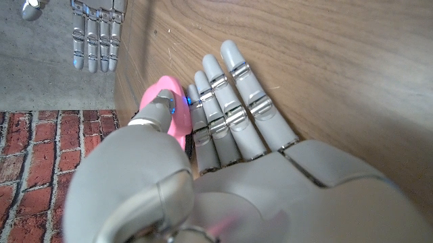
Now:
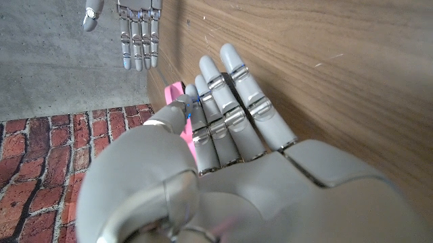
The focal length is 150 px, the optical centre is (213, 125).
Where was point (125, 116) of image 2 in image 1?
[81, 121]
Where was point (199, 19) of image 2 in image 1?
[165, 31]
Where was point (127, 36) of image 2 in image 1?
[81, 33]
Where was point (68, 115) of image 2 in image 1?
[4, 113]
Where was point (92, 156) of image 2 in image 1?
[26, 165]
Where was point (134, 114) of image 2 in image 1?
[93, 119]
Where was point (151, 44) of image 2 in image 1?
[110, 47]
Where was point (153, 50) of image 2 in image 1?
[112, 52]
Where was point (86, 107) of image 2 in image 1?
[32, 106]
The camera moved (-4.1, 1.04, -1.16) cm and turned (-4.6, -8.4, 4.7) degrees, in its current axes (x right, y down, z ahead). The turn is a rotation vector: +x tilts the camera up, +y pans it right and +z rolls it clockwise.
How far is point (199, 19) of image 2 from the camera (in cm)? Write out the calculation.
Same point in image 1: (165, 31)
Lens distortion: small, but non-square pixels can throw off triangulation
Estimated depth ≈ 32.9 cm
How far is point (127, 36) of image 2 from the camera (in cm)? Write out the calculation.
Same point in image 1: (81, 33)
Lens distortion: small, but non-square pixels can throw off triangulation
Estimated depth ≈ 33.4 cm
